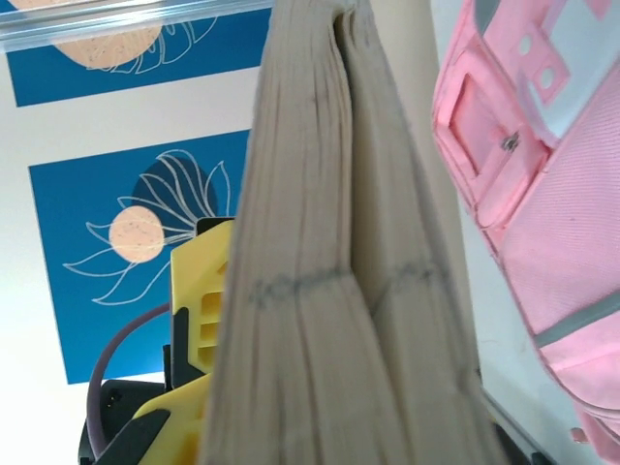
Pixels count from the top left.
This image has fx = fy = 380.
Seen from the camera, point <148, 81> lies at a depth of 0.677 m.
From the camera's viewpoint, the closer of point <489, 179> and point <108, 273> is point <489, 179>.
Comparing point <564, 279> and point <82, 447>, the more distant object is point <564, 279>.
